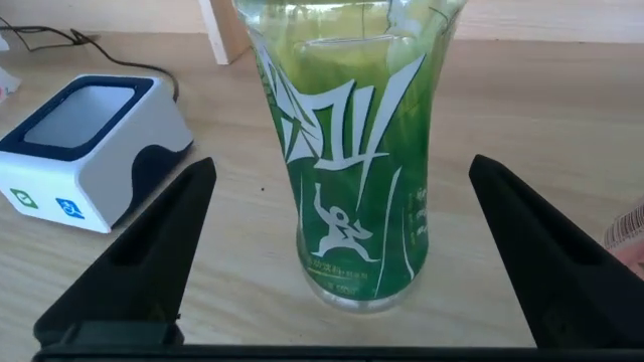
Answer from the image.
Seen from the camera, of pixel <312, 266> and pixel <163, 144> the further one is pixel <163, 144>.
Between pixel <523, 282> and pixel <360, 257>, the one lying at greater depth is pixel <360, 257>.
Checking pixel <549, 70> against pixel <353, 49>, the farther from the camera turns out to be pixel <549, 70>.
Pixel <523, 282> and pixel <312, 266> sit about 9.3cm from each other.
